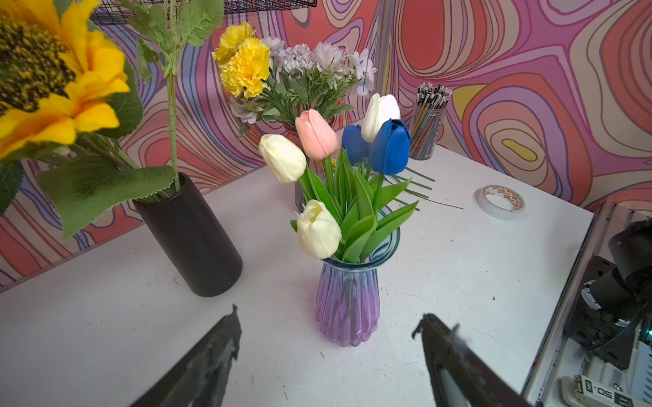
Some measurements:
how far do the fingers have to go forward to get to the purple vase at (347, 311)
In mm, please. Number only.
139
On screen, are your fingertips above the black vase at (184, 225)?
no
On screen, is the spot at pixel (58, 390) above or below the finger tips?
below
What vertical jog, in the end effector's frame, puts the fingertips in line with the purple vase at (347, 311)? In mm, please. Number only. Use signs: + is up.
-164
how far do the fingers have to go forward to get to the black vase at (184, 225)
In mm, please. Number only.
206
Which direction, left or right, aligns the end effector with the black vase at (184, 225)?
left
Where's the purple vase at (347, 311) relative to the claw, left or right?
right
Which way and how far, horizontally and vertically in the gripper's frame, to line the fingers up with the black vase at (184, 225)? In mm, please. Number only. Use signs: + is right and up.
[-199, -85]
